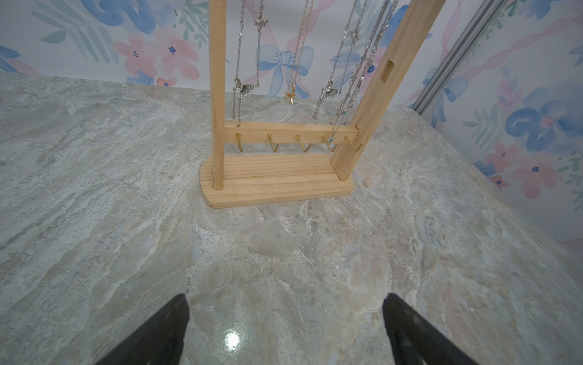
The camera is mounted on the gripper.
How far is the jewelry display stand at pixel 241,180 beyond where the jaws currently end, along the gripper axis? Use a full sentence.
Only counting the approach direction, the jewelry display stand at pixel 241,180 is forward of the fingertip plane by 210 millimeters.
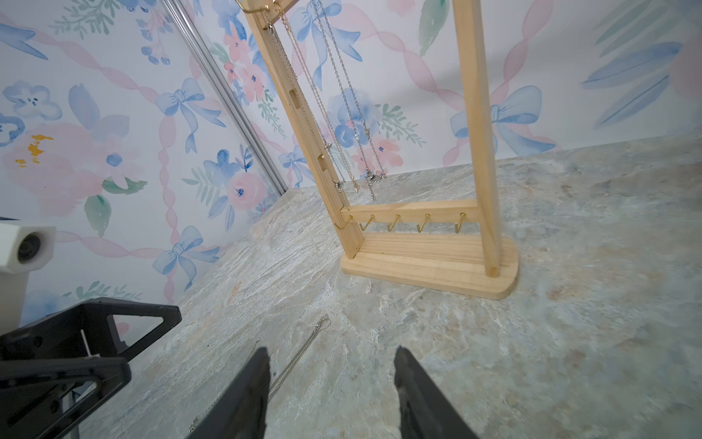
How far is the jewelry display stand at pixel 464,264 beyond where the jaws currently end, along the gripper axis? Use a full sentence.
Only counting the approach direction, the jewelry display stand at pixel 464,264 is forward of the fingertip plane by 199 millimeters.
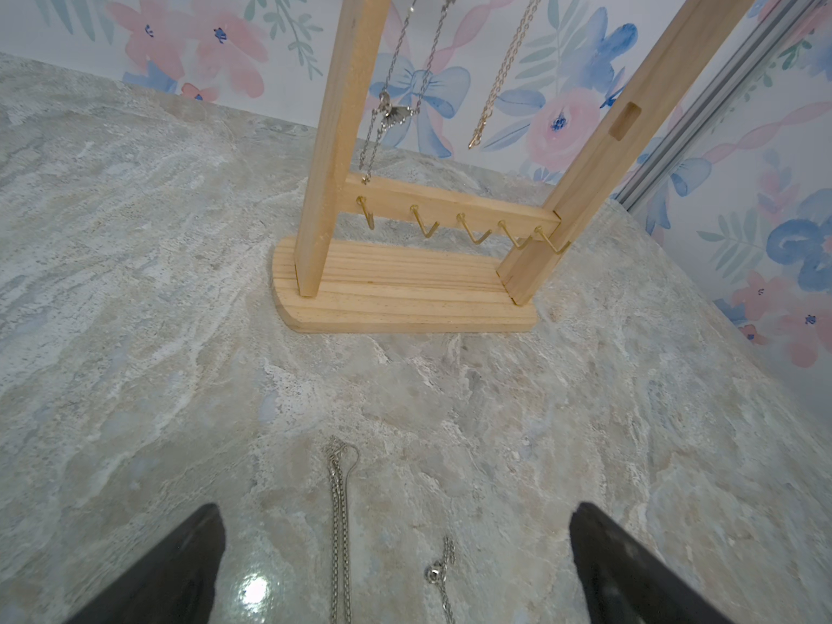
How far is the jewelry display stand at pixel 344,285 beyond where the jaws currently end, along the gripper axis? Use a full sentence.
Only counting the approach direction, the jewelry display stand at pixel 344,285 is forward of the fingertip plane by 204 millimeters.
